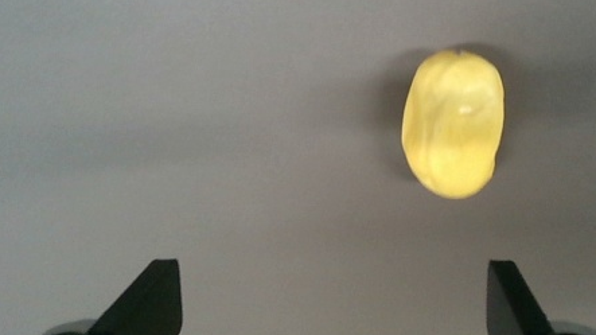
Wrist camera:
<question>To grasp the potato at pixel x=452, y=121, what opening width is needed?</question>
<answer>~5.8 centimetres</answer>
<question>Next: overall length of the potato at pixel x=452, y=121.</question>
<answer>~8.7 centimetres</answer>
